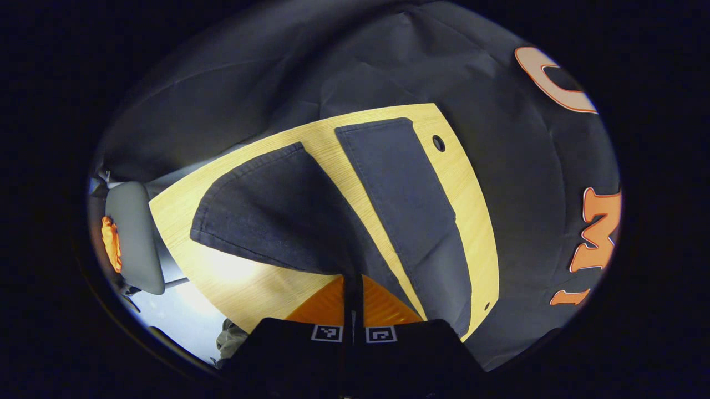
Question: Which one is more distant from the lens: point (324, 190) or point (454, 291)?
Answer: Point (454, 291)

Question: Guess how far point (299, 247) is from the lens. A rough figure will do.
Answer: 223 mm

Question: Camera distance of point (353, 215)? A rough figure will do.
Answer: 298 mm

